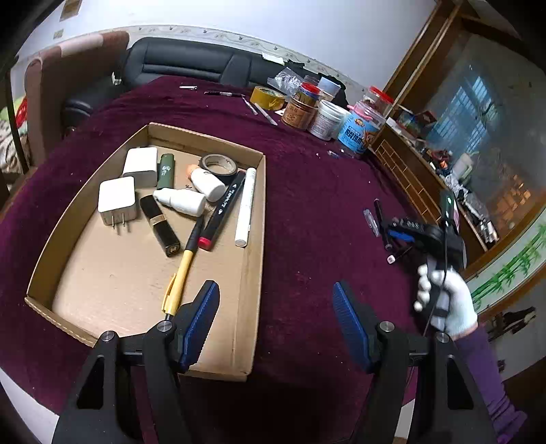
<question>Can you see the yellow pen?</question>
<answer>Yes.</answer>
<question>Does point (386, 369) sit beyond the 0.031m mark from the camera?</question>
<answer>Yes.</answer>
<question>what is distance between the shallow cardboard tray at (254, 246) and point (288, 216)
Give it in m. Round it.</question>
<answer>About 0.10m.</answer>
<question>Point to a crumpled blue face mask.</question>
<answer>No crumpled blue face mask in view.</answer>
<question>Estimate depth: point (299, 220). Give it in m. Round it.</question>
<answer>About 0.30m.</answer>
